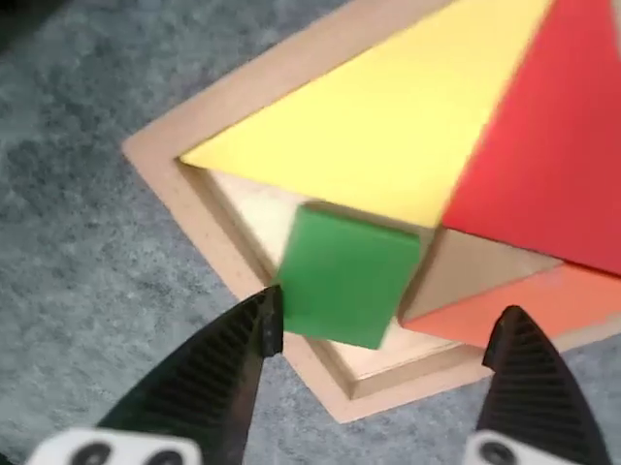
Q: Is the spot at column 161, row 409 further back in the scene than the square wooden tray located at column 160, row 160?
1. No
2. Yes
A: 1.
Q: Check whether the distance from the camera to the spot at column 596, row 17 is below 20 centimeters.
1. No
2. Yes
A: 2.
Q: Going by depth from the camera, is the spot at column 545, row 200 the nearer one relative to the spot at column 137, row 308?
1. Yes
2. No
A: 1.
